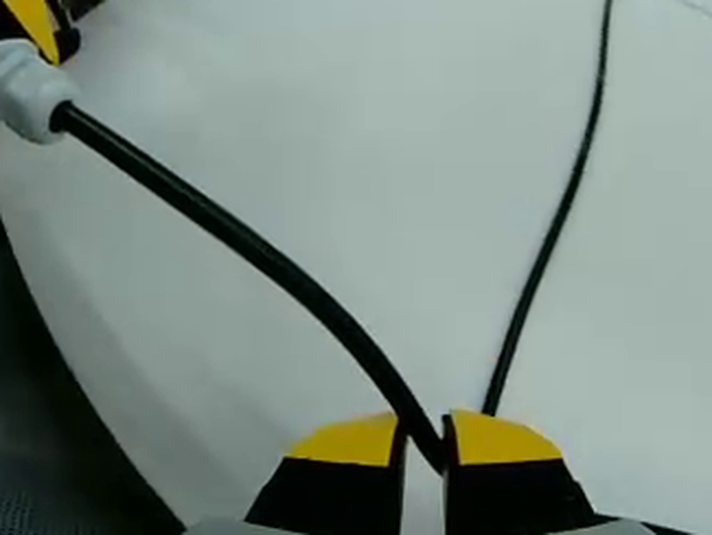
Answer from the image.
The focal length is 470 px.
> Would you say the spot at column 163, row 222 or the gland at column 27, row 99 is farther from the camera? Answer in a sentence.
Between the gland at column 27, row 99 and the spot at column 163, row 222, the one that lies farther from the camera is the spot at column 163, row 222.
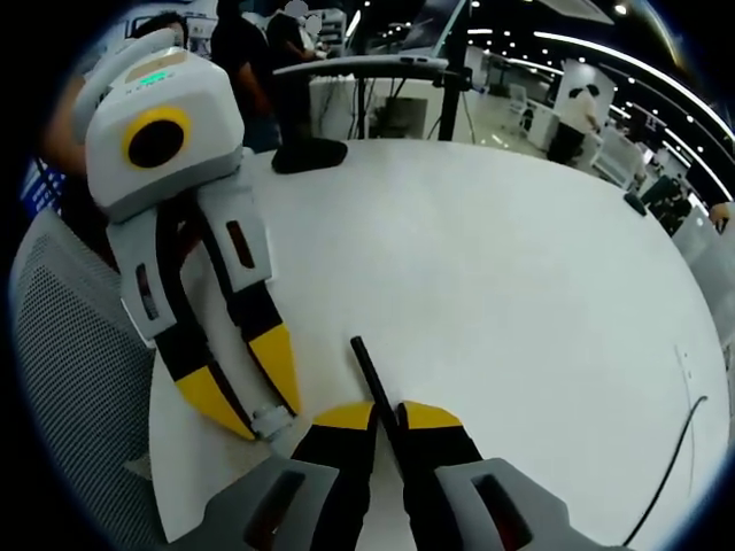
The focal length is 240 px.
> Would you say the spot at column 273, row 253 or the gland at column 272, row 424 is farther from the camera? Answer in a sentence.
Between the gland at column 272, row 424 and the spot at column 273, row 253, the one that lies farther from the camera is the spot at column 273, row 253.
